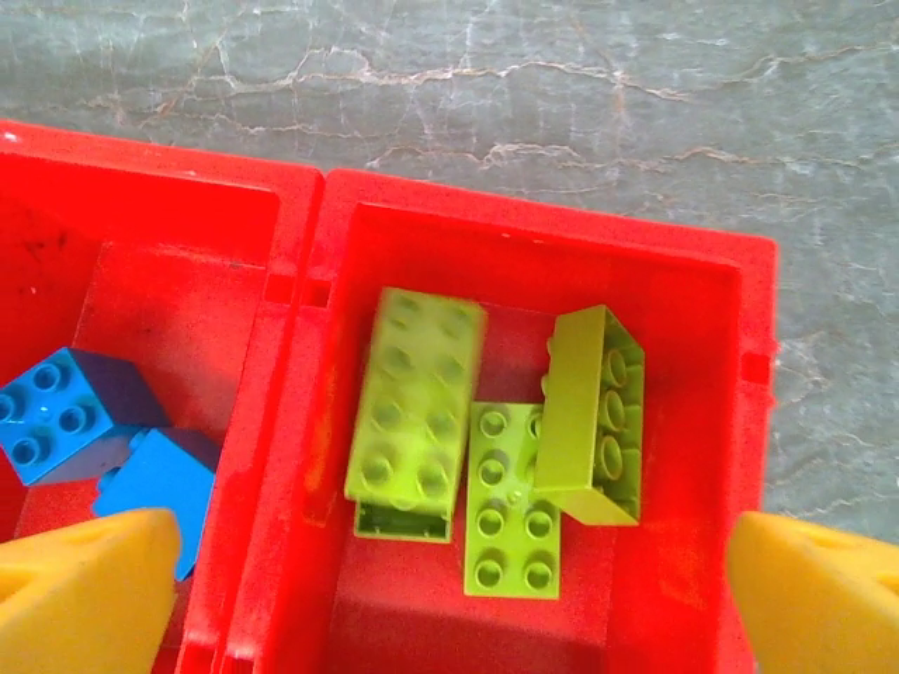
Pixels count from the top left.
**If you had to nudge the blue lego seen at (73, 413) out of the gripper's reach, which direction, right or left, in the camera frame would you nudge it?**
Left

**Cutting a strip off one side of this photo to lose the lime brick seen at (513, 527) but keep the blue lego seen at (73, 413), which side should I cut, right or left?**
Right

